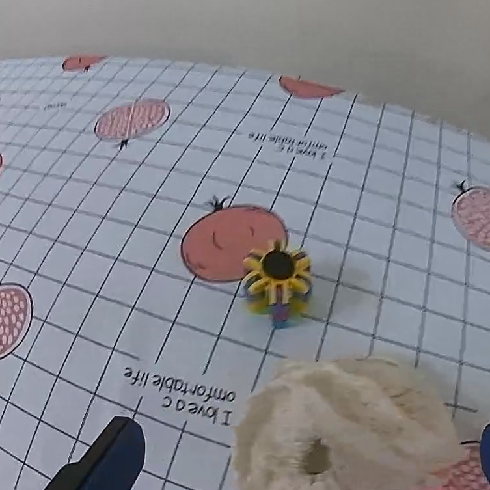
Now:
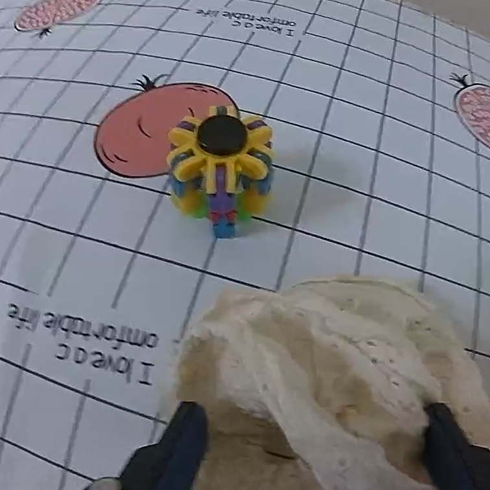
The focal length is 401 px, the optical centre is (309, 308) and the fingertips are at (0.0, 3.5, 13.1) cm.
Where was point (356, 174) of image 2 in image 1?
[372, 279]
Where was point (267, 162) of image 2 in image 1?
[308, 282]
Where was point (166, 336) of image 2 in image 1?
[241, 394]
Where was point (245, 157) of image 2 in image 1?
[294, 280]
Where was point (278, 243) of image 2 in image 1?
[317, 332]
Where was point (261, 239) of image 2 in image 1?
[305, 329]
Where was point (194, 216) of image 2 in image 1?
[259, 313]
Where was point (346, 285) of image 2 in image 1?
[361, 363]
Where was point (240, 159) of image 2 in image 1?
[291, 282]
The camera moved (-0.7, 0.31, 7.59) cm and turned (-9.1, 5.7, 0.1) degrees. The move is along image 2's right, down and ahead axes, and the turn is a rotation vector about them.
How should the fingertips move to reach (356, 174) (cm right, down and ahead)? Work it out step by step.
Match in image 1: (372, 279)
Lens distortion: too large to triangulate
Depth ≈ 17.9 cm
Right of the camera ≈ 2.2 cm
Down from the camera ≈ -6.3 cm
Offset = (right, down, depth) − fingertips = (2.2, -6.3, 17.9) − (0.0, 3.5, 13.1) = (2.2, -9.8, 4.8) cm
Between the fingers? no
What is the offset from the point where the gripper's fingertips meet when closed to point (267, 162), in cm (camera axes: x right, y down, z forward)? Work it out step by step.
Match in image 1: (308, 282)
Lens distortion: too large to triangulate
Depth ≈ 12.9 cm
Right of the camera ≈ -1.4 cm
Down from the camera ≈ -5.0 cm
Offset = (right, down, depth) − fingertips = (-1.4, -5.0, 12.9) − (0.0, 3.5, 13.1) = (-1.4, -8.5, -0.2) cm
Between the fingers? no
